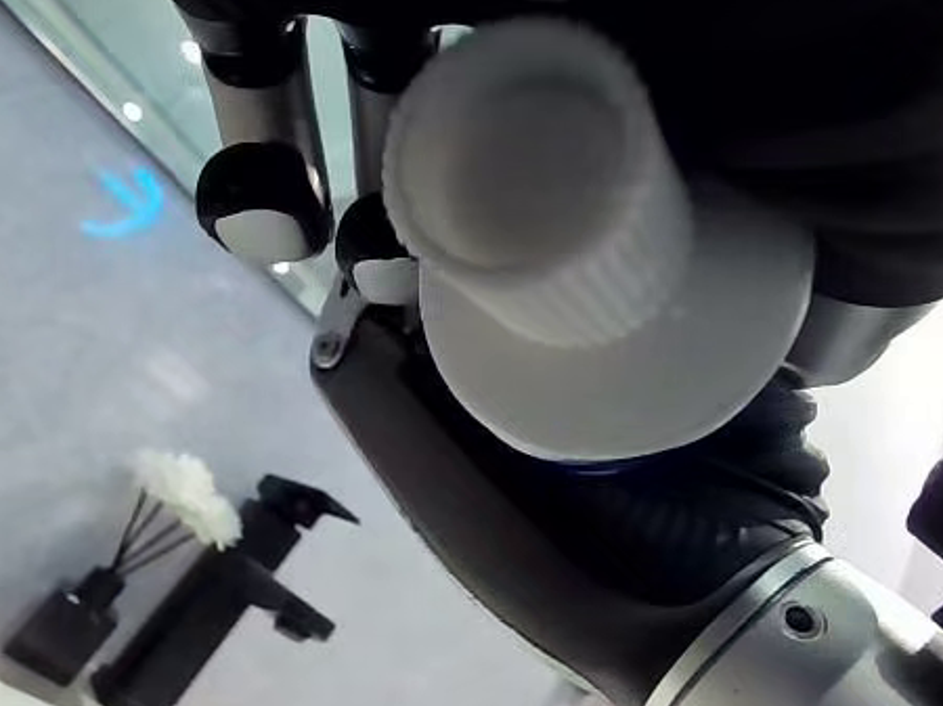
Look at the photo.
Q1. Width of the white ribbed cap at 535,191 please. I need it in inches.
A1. 1.0 in

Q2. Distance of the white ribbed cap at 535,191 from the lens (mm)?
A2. It's about 58 mm away.

